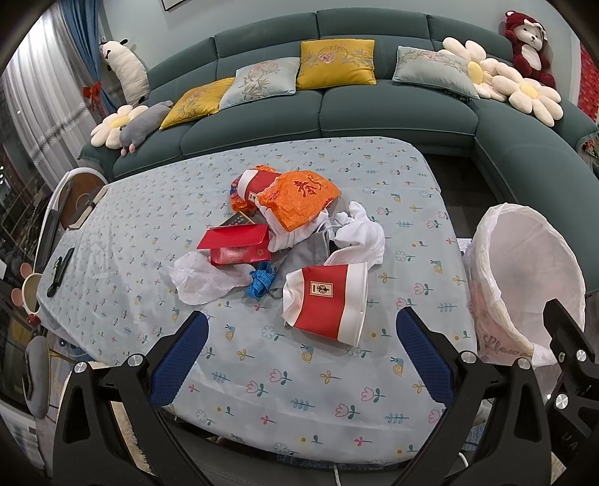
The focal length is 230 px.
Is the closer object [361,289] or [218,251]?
[361,289]

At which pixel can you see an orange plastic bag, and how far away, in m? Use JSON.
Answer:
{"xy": [299, 197], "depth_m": 0.278}

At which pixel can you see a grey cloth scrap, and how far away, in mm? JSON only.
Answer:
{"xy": [308, 252], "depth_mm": 284}

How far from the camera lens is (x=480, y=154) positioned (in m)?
0.660

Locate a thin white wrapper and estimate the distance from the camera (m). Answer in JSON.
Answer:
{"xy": [204, 279], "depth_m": 0.288}

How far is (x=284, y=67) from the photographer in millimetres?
961

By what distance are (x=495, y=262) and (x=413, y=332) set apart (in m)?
0.321

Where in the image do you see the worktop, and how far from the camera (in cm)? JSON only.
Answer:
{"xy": [149, 209], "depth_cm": 47.9}

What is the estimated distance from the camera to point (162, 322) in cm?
27.6

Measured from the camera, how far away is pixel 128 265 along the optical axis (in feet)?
1.204

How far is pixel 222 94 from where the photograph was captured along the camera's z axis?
104.5cm

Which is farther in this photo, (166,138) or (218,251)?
(166,138)

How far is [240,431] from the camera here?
0.576 feet

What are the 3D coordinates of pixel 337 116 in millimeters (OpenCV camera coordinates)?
(147, -502, 804)

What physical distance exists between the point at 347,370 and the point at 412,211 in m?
0.243

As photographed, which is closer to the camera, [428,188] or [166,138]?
[428,188]

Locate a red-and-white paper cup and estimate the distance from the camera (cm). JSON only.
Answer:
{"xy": [327, 301], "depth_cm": 22.4}

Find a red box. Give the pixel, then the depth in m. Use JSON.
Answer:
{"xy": [237, 246], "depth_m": 0.269}

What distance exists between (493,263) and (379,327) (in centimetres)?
23.9

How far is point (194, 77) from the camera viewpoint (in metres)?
1.189

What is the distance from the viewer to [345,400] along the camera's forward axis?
186mm

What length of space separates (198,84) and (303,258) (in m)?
1.597

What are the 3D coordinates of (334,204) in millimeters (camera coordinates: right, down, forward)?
(54, -62, 360)
